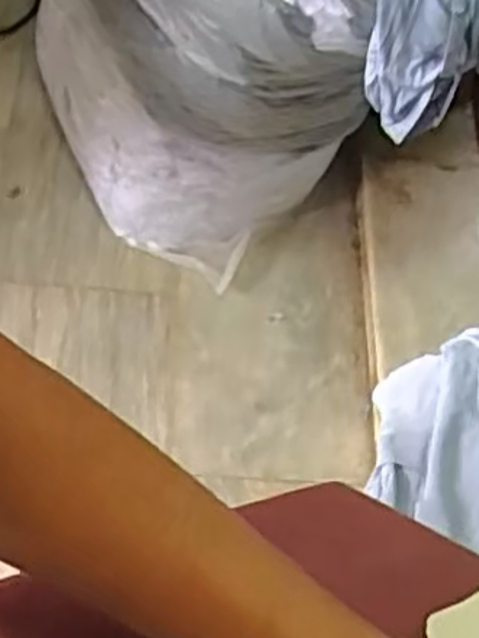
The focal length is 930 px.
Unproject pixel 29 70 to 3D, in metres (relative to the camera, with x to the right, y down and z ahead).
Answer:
(-0.372, -0.440, 1.663)

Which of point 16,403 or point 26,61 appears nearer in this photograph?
point 16,403

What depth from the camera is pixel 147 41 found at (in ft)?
4.203

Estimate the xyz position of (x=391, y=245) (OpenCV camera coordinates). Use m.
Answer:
(0.252, -0.121, 1.554)

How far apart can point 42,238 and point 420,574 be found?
1.187 meters

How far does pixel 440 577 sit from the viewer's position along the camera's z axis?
38.5 cm

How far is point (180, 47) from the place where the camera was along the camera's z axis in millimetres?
1248

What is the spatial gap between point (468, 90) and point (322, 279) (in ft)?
1.379

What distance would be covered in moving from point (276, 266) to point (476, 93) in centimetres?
45.8

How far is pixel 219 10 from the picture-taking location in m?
1.157

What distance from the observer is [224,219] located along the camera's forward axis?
1522 mm

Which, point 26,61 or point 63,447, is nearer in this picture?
point 63,447

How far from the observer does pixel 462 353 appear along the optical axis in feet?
2.437

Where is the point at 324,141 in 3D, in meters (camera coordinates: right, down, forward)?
(0.132, -0.277, 1.464)

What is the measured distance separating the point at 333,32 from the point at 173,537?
3.016ft

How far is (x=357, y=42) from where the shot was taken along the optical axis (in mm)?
1144

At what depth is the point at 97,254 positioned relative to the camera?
147.6 centimetres

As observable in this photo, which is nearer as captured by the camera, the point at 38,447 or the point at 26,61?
the point at 38,447

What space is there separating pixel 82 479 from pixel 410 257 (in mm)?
1290

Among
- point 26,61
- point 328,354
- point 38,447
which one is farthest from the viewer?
point 26,61

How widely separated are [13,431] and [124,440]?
40 millimetres

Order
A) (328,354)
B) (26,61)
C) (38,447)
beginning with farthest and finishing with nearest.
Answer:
(26,61)
(328,354)
(38,447)

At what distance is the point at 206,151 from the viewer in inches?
53.91
